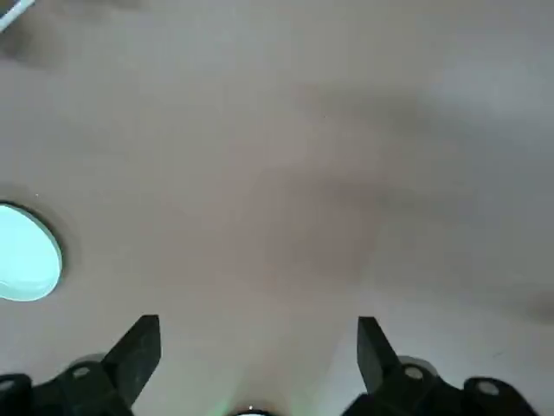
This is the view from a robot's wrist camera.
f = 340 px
Operator: Point (478,152) is how far from the pale green plate seen at (27,264), in mm?
Robot: 743 millimeters.
Operator: In the actual world, point (136,119) is how far from point (184,170), in mm?
Robot: 96 millimeters.
Operator: Of the pale green plate seen at (27,264) and point (67,144), is the latter farther from the camera?
Robot: No.
Operator: How far does the camera sit from point (136,119), in mm?
Robot: 472 millimeters.
Operator: Is point (112,108) nearer than 800 millimeters to the camera or not?
Robot: Yes.
Operator: Point (478,152): less than 700 millimeters from camera?
Robot: Yes.
